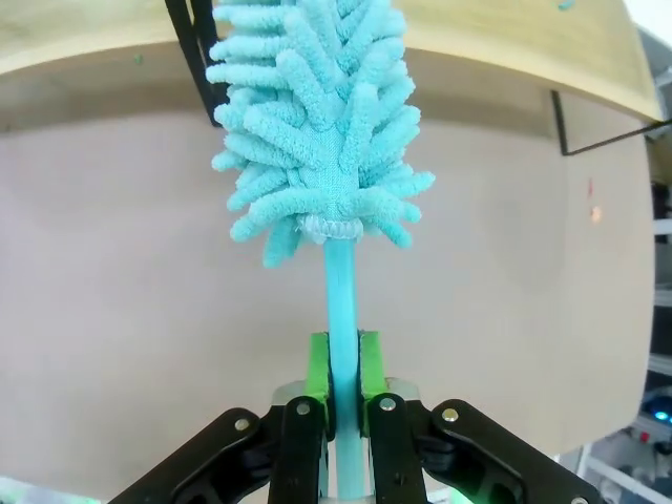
1. Determine whether point (34, 168) is located at a distance greater than 6 inches from the camera.
(1) No
(2) Yes
2
2. Camera distance of point (131, 33)?
(1) 7.1 inches
(2) 14.3 inches
(3) 1.7 inches
(4) 3.5 inches
1
3. Estimate the real-world distance between point (327, 383) and point (131, 33).
(1) 8.8 inches
(2) 13.7 inches
1
4. depth check: point (408, 161) beyond point (422, 42)?
(1) No
(2) Yes
2
